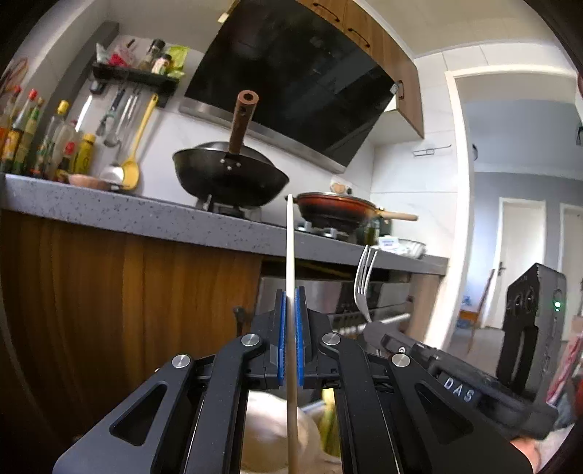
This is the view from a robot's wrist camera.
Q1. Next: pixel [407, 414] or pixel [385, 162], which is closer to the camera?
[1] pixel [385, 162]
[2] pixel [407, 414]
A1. 2

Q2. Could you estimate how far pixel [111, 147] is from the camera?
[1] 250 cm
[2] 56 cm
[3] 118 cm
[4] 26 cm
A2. 2

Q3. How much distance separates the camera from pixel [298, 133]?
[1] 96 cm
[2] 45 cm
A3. 1

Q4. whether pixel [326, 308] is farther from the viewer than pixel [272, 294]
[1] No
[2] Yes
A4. 2

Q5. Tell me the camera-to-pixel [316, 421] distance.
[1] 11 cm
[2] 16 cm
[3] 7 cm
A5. 2

